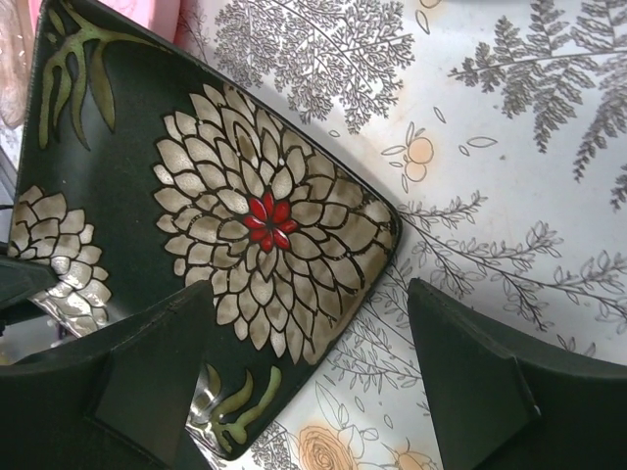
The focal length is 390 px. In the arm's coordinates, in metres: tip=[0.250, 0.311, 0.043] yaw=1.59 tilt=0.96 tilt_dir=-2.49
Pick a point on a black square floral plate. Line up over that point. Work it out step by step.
Black square floral plate: pixel (162, 181)
Going straight down, the gripper lands at: (345, 277)
Offset right in the image ≈ -0.093 m
Offset up in the image ≈ 0.041 m
Image right, in the arm's axes = (cos(yaw), sin(yaw)) = (cos(1.59), sin(1.59)) = (-0.019, 1.000)
Image up, in the arm's axes = (-sin(yaw), cos(yaw)) = (-1.000, -0.019)
Move = offset right × image right + offset up × image up = -0.093 × (-0.019, 1.000) + 0.041 × (-1.000, -0.019) = (-0.039, -0.094) m
Target = tip + move = (0.250, 0.311) + (-0.039, -0.094) = (0.211, 0.217) m
Distance to move = √((-0.039)² + (-0.094)²) = 0.102 m
Lined up already (within 0.02 m)? 0.102 ≥ 0.02, so no
